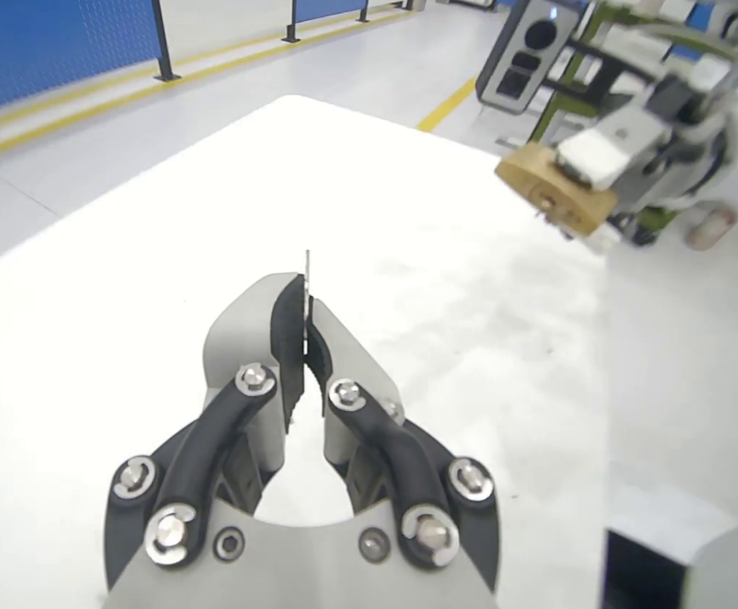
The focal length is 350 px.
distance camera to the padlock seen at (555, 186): 14.2 cm.
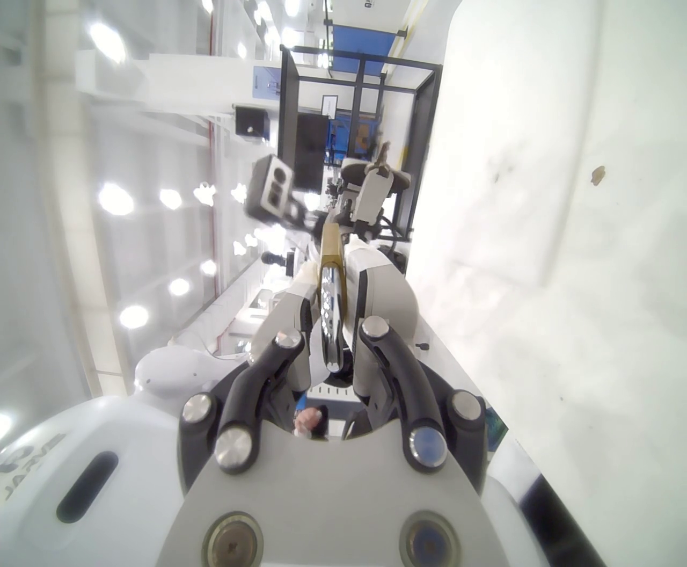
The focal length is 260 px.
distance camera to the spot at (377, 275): 10.1 cm.
